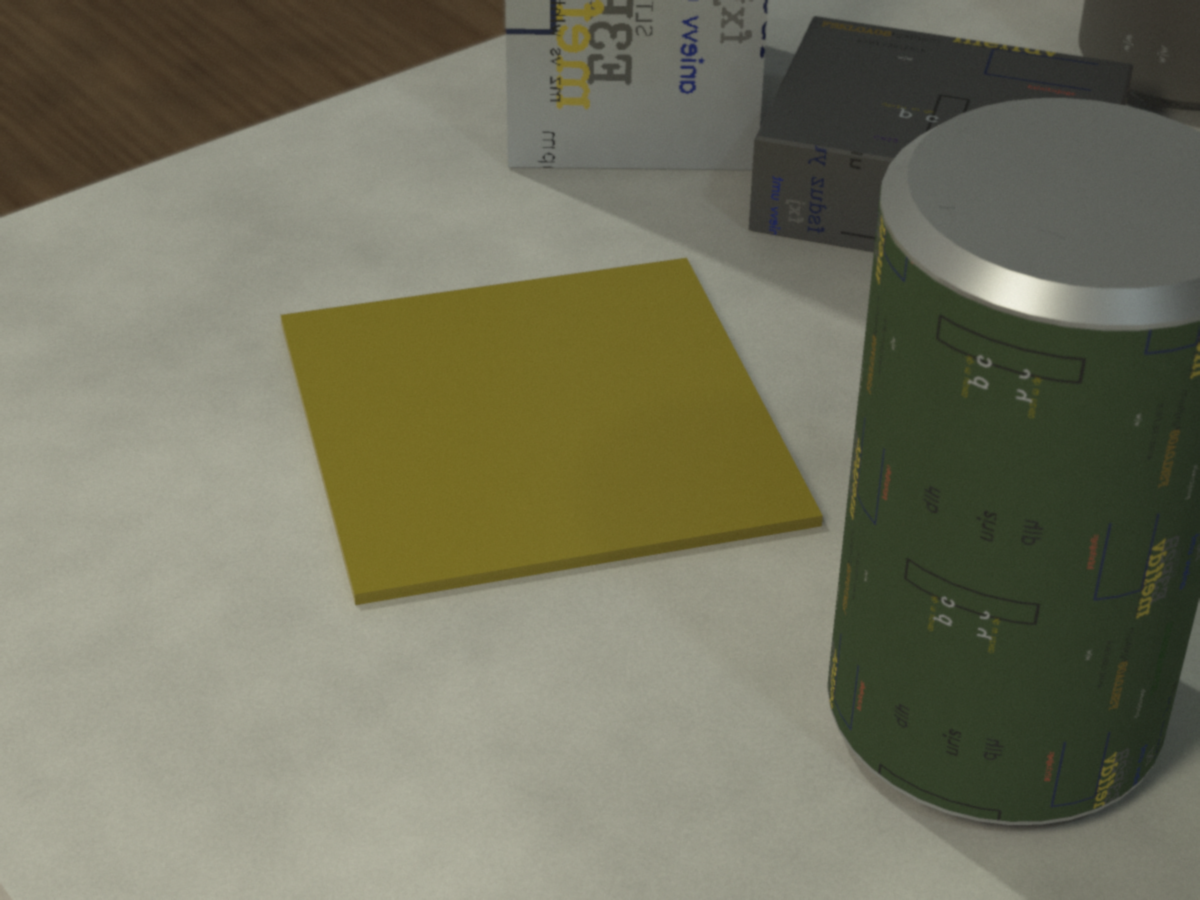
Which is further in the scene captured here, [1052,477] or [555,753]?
[555,753]

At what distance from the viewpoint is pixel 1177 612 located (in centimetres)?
39.0

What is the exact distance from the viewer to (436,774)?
424 mm

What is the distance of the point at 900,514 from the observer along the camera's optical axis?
0.381 meters

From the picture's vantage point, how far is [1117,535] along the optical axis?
1.204 feet

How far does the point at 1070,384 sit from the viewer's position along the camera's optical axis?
0.347m

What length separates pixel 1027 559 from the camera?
0.370 metres

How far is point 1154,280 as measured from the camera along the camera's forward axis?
342mm

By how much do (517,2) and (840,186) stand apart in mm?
95

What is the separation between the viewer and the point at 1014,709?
39.2cm

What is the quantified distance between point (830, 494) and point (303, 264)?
0.503 feet

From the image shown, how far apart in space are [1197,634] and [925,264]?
0.145m

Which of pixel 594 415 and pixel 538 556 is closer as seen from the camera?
pixel 538 556

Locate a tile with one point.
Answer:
(537, 429)

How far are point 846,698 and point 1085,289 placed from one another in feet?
0.367

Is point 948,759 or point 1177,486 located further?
point 948,759

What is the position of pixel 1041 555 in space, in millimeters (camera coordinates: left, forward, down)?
(-74, 369, 18)

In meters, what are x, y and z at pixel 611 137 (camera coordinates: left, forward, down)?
(-0.003, 0.588, -0.083)
